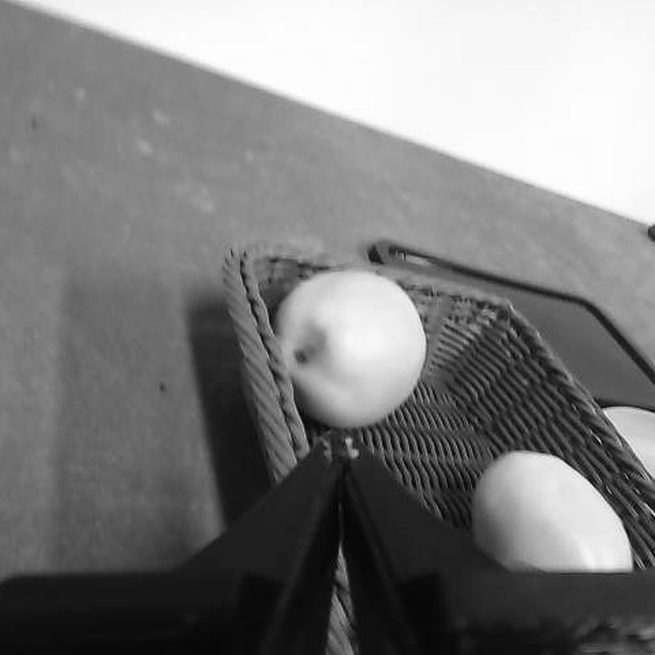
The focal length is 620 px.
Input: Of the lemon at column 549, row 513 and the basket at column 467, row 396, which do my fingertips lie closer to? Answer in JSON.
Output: {"answer": "lemon"}
